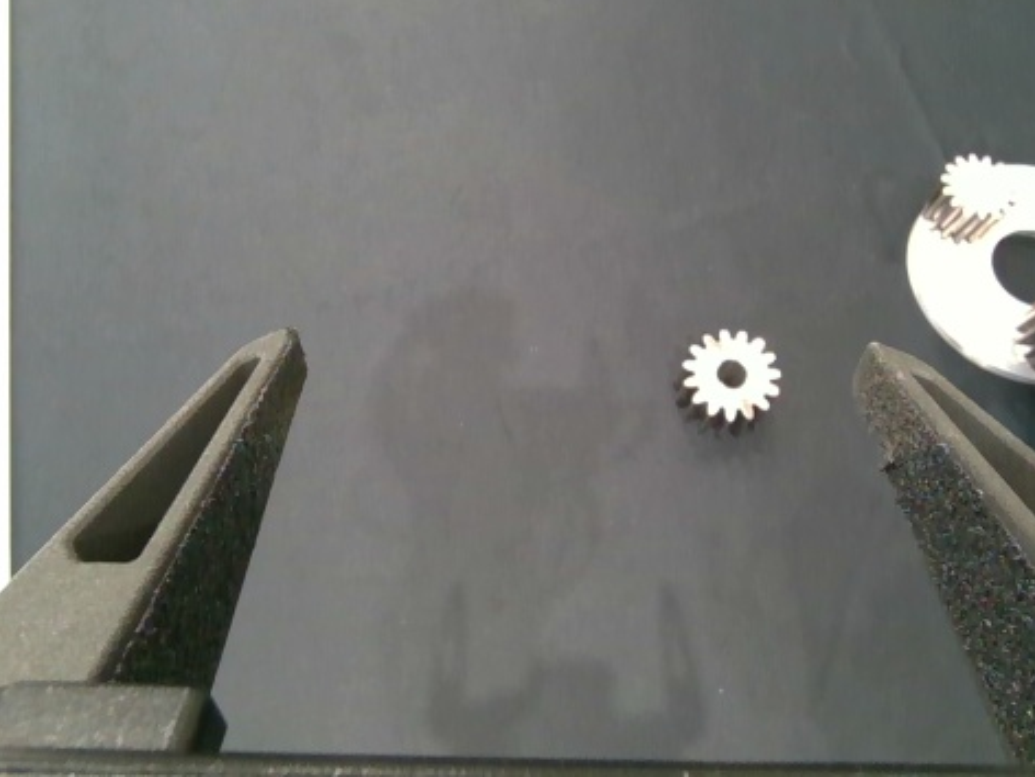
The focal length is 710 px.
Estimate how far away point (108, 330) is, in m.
0.425
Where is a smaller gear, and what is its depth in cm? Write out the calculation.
Location: (729, 389)
Edges: (688, 375), (777, 386)
Span in pixels = sqrt((777 - 688)^2 + (386 - 375)^2) = 90 px
Actual span ≈ 4.6 cm
Distance from the camera = focal length * actual span / span in pixels = 710 * 4.6 / 90 = 36.3 cm
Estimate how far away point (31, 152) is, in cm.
47.0
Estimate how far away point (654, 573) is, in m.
0.368
